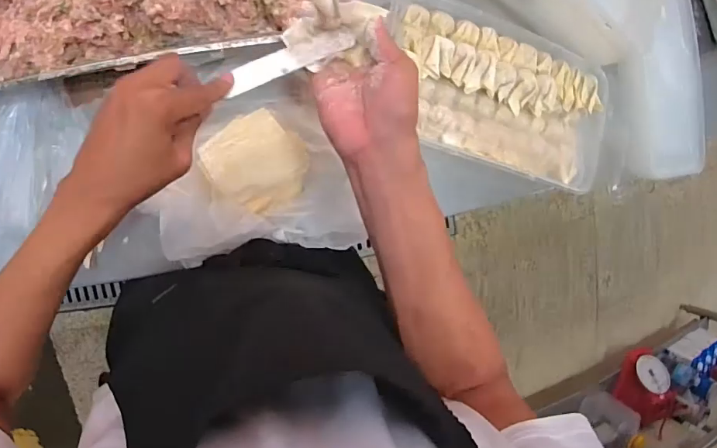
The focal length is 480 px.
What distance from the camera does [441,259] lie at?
1.205ft

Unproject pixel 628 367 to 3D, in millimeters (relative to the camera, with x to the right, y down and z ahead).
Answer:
(1084, 583, 1607)

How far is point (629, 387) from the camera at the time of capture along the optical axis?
158.8cm

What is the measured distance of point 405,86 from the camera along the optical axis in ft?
1.103

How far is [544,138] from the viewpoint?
22.18 inches

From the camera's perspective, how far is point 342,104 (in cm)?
34.9

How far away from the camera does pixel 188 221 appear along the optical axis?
450 millimetres

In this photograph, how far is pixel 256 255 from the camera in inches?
18.08

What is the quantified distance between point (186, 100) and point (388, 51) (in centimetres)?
15.5

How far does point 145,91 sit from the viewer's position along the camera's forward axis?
274 mm

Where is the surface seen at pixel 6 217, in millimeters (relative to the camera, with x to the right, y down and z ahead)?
(-391, 3, 429)

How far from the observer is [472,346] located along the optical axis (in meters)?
0.381

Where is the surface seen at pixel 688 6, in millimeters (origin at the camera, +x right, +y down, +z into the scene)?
(574, -323, 591)

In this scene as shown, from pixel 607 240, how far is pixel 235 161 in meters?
1.860
